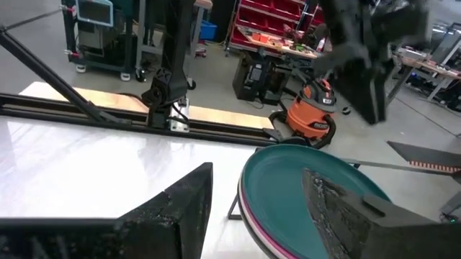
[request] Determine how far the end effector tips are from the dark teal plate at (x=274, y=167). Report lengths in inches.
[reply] 9.1 inches
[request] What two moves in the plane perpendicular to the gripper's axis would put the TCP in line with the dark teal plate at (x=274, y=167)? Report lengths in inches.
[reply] right 2.0 inches / down 4.4 inches
